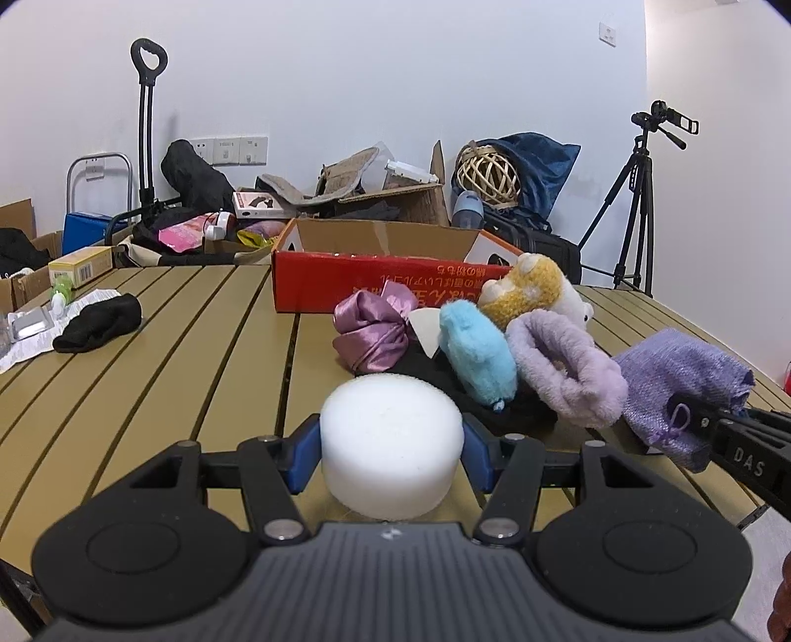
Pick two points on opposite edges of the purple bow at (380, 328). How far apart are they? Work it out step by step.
Actual size ≈ 6.4 cm
Endpoints: (333, 317), (407, 335)
Apparent size = √((407 − 333)² + (335 − 317)²) = 76 px
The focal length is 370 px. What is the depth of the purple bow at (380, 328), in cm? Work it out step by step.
Depth = focal length × actual size / apparent size = 370 × 6.4 / 76 = 31.2 cm
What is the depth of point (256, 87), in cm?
89.0
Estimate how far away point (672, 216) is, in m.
1.645
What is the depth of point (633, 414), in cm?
20.7
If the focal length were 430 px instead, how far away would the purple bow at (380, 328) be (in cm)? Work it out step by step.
Depth = focal length × actual size / apparent size = 430 × 6.4 / 76 = 36.2 cm
